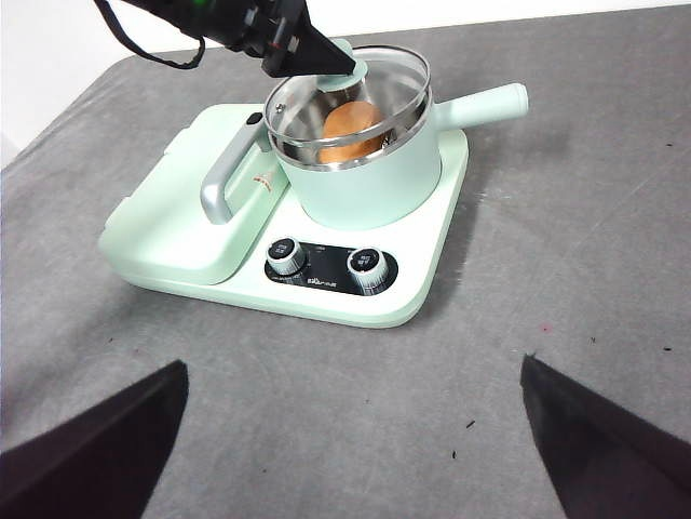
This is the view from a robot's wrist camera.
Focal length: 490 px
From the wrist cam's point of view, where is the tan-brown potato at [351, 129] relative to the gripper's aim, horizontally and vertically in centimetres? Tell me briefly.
0.3 cm left and 2.2 cm up in the tool frame.
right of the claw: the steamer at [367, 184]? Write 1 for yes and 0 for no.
1
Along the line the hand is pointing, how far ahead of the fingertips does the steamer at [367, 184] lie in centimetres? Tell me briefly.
31.7 cm forward.
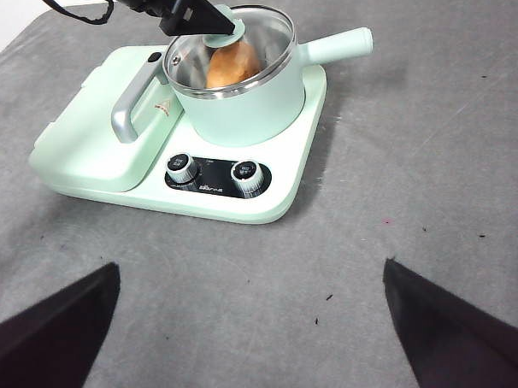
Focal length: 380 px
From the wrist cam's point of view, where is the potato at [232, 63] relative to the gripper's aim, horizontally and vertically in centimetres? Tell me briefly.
2.2 cm left and 3.9 cm up in the tool frame.
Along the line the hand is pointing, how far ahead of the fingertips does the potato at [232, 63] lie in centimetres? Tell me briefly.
34.8 cm forward.
